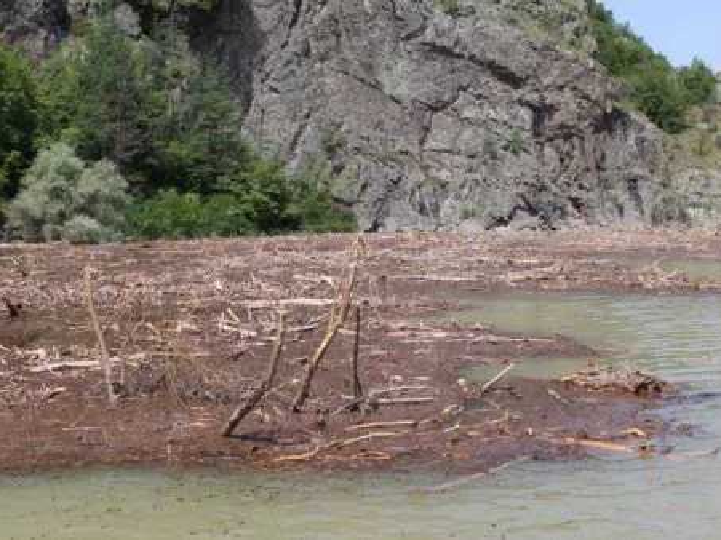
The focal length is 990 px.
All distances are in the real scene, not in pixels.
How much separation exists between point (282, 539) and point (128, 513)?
123cm

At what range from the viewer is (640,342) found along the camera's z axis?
1554 centimetres

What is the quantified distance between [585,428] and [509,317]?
900 centimetres

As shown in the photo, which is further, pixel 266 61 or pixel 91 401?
pixel 266 61

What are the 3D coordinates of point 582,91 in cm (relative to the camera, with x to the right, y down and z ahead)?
(1634, -1312, 7389)

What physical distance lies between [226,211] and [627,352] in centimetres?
3782

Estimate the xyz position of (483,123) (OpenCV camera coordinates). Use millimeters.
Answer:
(8619, -10256, 70108)

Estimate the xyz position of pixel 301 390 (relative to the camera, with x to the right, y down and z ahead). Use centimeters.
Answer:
(-56, 115, 945)

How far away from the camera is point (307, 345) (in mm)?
13733

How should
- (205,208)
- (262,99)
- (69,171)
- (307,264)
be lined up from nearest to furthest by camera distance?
(307,264) → (69,171) → (205,208) → (262,99)

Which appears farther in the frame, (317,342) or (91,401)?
(317,342)

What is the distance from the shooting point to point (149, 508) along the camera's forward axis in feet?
23.4

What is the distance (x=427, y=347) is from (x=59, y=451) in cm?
649

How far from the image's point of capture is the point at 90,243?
39.6m

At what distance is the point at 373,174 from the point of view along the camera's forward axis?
64.9 meters

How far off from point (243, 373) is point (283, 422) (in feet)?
7.62

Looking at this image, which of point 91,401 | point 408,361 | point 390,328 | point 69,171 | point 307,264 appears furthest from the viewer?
point 69,171

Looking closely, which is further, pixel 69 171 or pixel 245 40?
pixel 245 40

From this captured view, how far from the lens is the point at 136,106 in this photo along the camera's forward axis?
52882 millimetres

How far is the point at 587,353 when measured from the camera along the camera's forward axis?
562 inches

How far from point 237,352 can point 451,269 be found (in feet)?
52.6

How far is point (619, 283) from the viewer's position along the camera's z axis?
2451 centimetres

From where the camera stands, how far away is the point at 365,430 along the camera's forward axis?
9.17 metres
